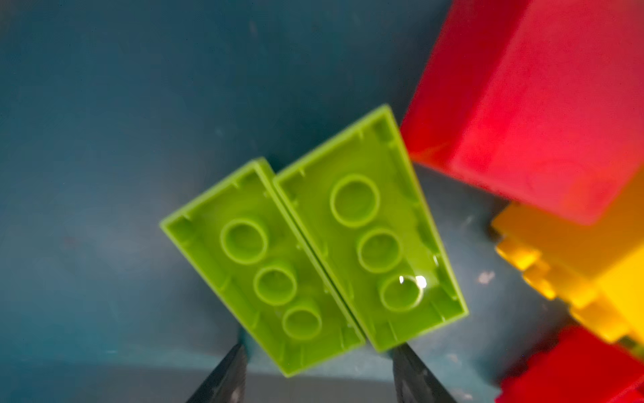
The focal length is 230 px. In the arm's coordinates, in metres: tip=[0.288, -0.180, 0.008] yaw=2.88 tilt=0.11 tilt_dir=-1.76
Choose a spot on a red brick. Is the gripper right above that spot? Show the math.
Red brick: at (522, 104)
Going straight down, the gripper lands at: (316, 345)
Gap right in the image ≈ 0.035 m
Gap up in the image ≈ 0.085 m
Image right, in the arm's axes = (cos(yaw), sin(yaw)) = (cos(2.88), sin(2.88)) = (-0.966, 0.259)
Image up, in the arm's axes = (-sin(yaw), cos(yaw)) = (-0.259, -0.966)
Move = gap right × image right + gap up × image up = 0.035 × (-0.966, 0.259) + 0.085 × (-0.259, -0.966) = (-0.056, -0.073) m
Goal = tip + move = (0.288, -0.180) + (-0.056, -0.073) = (0.232, -0.253) m
Length of the move = √((-0.056)² + (-0.073)²) = 0.092 m
Lined up (within 0.02 m)? 0.092 ≥ 0.02, so no
